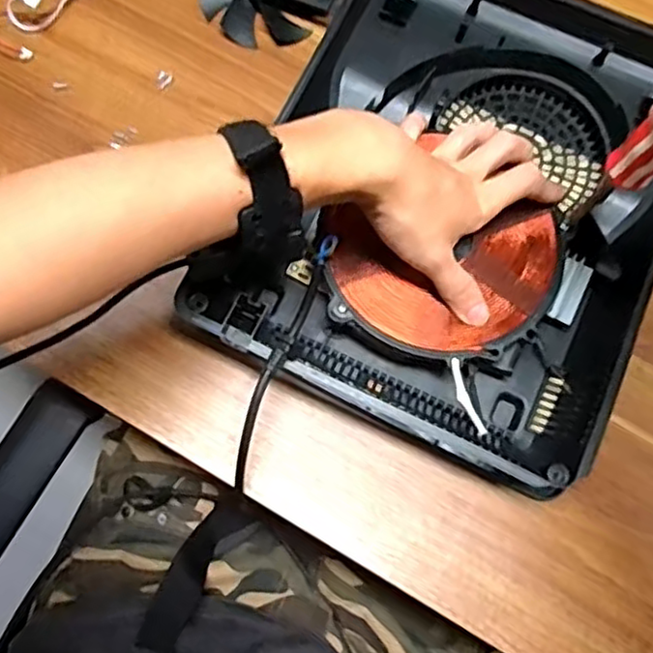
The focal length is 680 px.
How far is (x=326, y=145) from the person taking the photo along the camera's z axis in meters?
0.347

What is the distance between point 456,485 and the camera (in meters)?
0.463

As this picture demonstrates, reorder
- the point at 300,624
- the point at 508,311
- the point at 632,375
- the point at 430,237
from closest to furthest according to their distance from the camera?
the point at 430,237, the point at 508,311, the point at 632,375, the point at 300,624

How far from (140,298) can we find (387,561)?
24.8cm

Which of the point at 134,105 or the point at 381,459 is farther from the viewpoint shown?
the point at 134,105

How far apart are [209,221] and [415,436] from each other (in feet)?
0.748

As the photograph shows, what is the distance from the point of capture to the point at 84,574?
1.839 feet

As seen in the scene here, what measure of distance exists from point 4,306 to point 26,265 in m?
0.019

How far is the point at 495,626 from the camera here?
0.439m

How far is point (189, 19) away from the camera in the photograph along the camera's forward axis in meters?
0.548

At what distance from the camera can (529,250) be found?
457mm

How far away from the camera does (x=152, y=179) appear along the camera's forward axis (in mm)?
308

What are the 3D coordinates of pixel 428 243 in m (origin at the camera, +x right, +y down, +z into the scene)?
(0.058, -0.048, 0.399)

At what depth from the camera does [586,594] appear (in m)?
0.454

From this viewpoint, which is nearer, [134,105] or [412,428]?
[412,428]

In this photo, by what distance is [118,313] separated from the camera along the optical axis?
1.554 ft

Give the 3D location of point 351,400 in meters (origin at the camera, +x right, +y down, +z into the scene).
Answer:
(0.017, 0.052, 0.474)

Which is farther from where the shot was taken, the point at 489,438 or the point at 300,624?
the point at 300,624

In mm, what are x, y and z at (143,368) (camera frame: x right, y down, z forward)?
(-129, 30, 470)

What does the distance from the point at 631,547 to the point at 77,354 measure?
1.309 ft

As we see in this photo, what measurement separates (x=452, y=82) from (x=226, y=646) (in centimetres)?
46.4

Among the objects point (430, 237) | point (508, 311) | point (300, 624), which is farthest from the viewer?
point (300, 624)

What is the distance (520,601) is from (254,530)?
0.265 meters
